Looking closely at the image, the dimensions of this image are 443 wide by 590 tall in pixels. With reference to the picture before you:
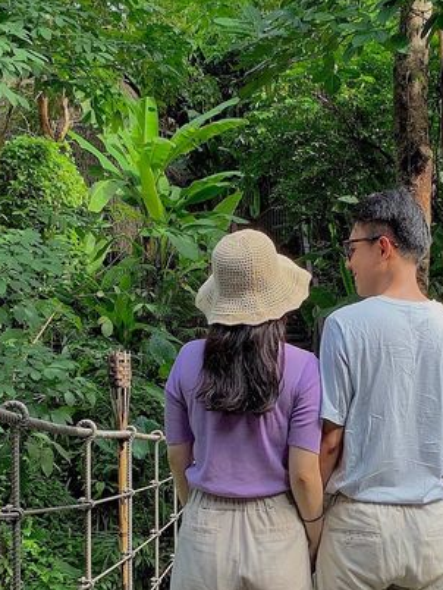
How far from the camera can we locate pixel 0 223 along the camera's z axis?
6.27 m

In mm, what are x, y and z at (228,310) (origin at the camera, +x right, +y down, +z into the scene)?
(15, 31, 1813)

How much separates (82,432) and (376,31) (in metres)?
1.87

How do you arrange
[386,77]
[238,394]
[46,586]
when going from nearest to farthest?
1. [238,394]
2. [46,586]
3. [386,77]

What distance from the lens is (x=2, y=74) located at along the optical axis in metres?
4.07

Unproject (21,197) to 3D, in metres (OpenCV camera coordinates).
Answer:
(-1.39, -0.68, 6.38)

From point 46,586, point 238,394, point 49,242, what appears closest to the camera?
point 238,394

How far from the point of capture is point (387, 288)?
6.17 ft

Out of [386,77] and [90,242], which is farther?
[386,77]

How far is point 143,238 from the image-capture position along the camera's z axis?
19.0ft

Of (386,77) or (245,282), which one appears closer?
(245,282)

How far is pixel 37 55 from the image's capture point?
4.23 m

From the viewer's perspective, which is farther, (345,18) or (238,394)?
(345,18)

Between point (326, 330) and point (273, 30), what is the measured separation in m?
2.48

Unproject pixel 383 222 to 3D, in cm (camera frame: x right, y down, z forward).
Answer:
(35, -16, 187)

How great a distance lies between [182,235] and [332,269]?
3566 mm

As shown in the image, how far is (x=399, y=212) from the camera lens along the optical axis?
1864 millimetres

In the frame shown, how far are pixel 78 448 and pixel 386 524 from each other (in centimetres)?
359

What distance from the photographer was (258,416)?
70.4 inches

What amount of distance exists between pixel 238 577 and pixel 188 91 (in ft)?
21.3

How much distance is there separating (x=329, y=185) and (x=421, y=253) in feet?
18.4

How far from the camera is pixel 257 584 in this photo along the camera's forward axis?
175cm

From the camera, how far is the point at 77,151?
9.88 m
